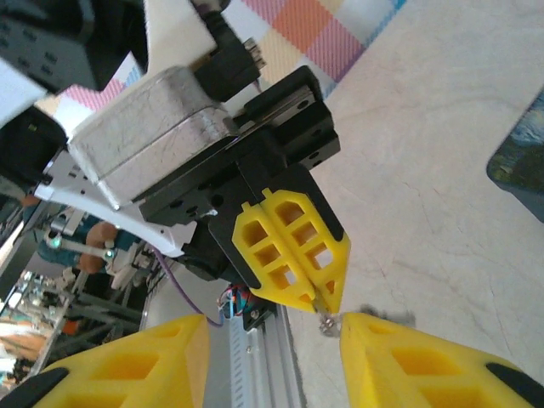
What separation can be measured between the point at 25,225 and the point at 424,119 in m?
0.966

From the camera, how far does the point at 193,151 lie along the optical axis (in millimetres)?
91

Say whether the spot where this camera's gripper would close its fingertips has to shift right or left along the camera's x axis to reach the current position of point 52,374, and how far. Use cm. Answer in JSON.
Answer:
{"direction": "left", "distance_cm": 4.2}

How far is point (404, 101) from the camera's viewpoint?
0.465m

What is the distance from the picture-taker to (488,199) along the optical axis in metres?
0.300

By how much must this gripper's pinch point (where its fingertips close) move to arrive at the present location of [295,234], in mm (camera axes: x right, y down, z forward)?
(11, -22, 56)

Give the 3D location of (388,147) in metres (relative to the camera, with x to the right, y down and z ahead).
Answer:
(0.162, -0.078, 0.448)

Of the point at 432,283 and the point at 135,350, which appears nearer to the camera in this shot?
the point at 135,350

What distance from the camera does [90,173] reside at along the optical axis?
0.093 meters

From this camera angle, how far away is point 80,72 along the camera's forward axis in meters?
0.190

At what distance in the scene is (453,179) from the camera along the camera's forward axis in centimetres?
34.0

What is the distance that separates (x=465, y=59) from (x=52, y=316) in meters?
3.723

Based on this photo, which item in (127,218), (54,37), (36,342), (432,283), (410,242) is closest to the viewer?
(54,37)

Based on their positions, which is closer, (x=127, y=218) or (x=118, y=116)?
(x=118, y=116)

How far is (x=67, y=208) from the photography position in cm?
96.3

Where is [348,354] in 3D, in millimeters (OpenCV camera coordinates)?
(20, 38, 84)

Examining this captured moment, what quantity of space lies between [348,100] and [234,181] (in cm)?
50.4

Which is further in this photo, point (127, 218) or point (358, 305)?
point (127, 218)

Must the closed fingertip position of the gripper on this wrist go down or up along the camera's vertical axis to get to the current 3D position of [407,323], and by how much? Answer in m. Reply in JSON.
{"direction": "down", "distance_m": 0.075}

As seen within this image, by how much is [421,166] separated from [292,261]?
11.73 inches

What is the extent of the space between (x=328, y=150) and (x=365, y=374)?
0.464ft

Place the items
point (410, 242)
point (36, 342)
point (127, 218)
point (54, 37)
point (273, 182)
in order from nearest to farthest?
point (273, 182) → point (54, 37) → point (410, 242) → point (127, 218) → point (36, 342)

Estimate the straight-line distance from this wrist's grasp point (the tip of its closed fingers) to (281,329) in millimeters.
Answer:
385

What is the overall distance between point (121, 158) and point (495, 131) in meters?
0.359

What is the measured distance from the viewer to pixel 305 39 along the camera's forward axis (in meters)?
0.661

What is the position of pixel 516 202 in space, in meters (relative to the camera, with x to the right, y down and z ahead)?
(0.209, -0.002, 0.279)

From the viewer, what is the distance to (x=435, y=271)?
31.0 cm
